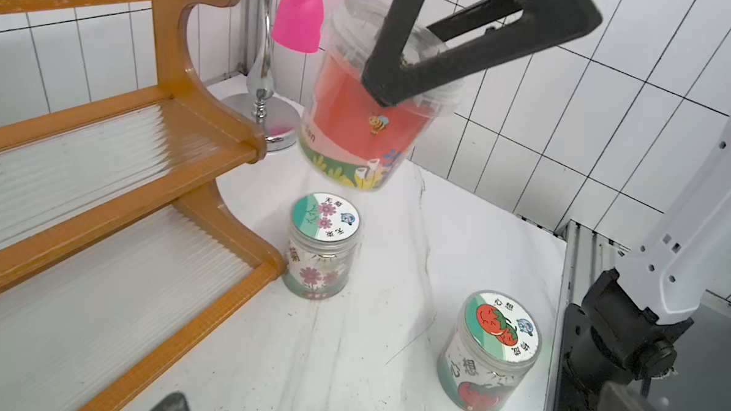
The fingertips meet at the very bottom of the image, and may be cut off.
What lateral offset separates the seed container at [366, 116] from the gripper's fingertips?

left: 1.0 centimeters

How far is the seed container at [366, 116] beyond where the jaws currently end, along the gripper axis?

11.4 centimeters

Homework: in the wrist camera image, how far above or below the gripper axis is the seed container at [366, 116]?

up: 2.6 centimeters

